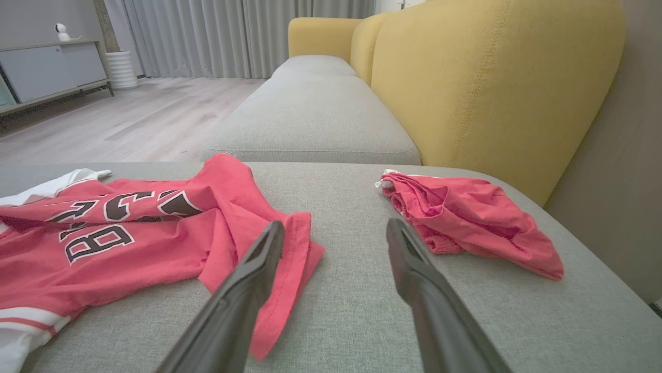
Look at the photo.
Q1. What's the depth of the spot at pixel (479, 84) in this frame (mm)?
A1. 483 mm.

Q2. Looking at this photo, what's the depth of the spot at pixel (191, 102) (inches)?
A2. 89.9 in.

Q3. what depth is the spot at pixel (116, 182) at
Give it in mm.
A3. 312 mm.

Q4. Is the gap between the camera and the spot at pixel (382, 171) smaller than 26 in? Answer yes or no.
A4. Yes.

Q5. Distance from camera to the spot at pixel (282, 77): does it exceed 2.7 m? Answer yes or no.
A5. No.

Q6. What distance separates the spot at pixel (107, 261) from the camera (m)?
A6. 0.209 m.

